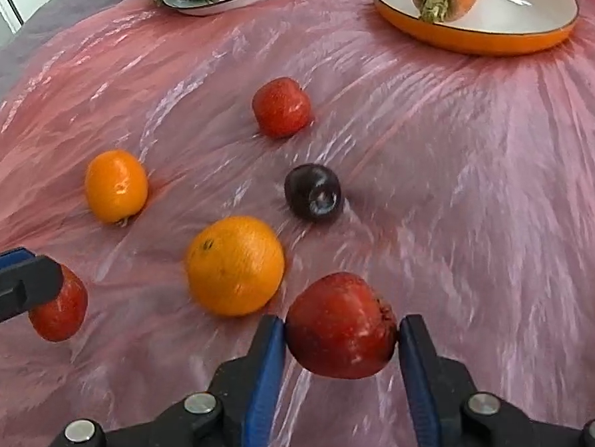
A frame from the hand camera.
quick check: the round red fruit or the pink plastic sheet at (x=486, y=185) closer to cam? Reply in plain English.
Answer: Pretty sure it's the round red fruit.
Confirm or deny: the round red fruit is wider than 1 centimetre. Return a boolean.
Answer: True
